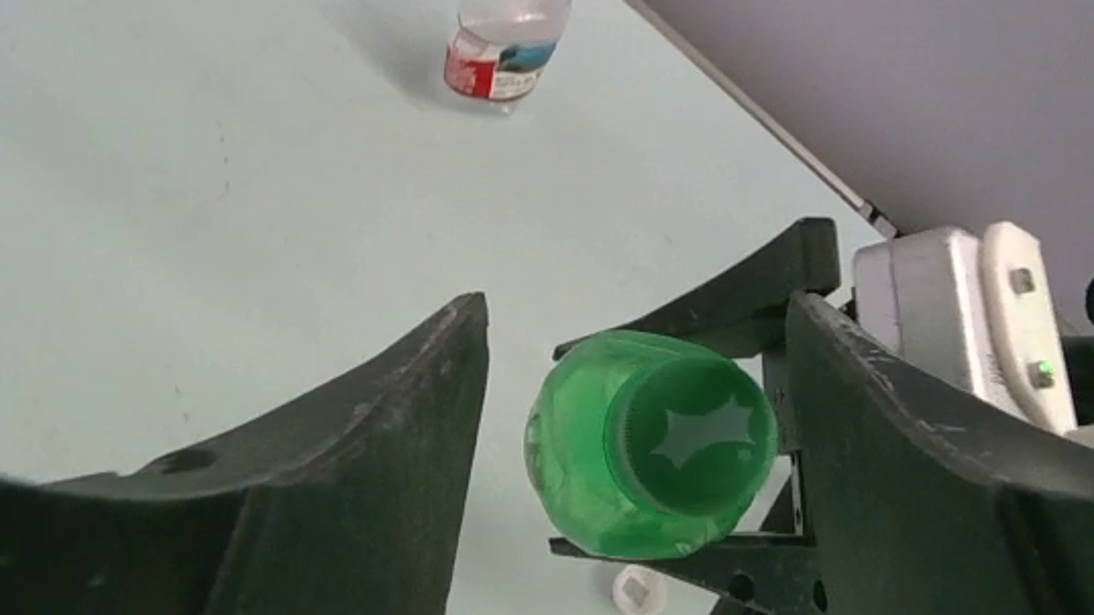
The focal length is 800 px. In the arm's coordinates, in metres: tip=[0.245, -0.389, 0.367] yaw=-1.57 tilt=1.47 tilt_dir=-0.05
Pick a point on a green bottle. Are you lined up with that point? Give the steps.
Green bottle: at (650, 432)
Spot straight below the gripper: (383, 590)
Error right in the image ≈ 0.006 m
Error up in the image ≈ -0.019 m (measured parallel to the ground, though from here the point appears above the landing spot)
Image right, in the arm's axes = (cos(yaw), sin(yaw)) = (cos(-1.57), sin(-1.57)) = (0.001, -1.000)
Image up, in the arm's axes = (-sin(yaw), cos(yaw)) = (1.000, 0.001)
Move = error right · image right + error up · image up = 0.006 · (0.001, -1.000) + (-0.019) · (1.000, 0.001) = (-0.019, -0.006) m
Goal = tip + move = (0.245, -0.389) + (-0.019, -0.006) = (0.226, -0.395) m
Distance to move = √((-0.019)² + (-0.006)²) = 0.01992 m
Lined up (within 0.02 m)? 0.01992 < 0.02, so yes
